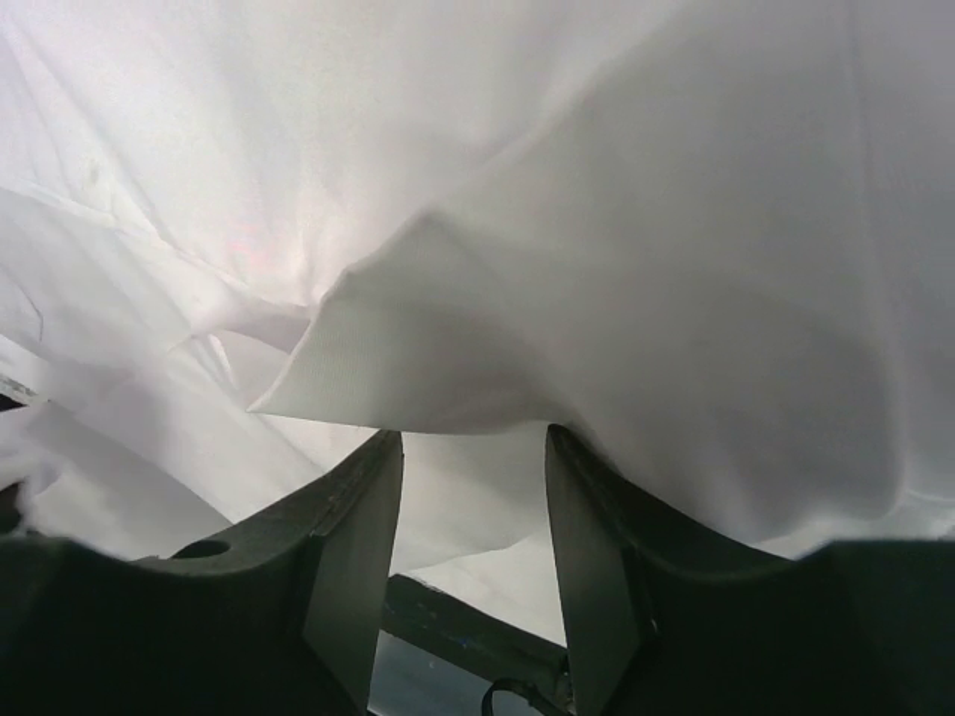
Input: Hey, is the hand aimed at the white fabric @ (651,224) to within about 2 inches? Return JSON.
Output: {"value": false}
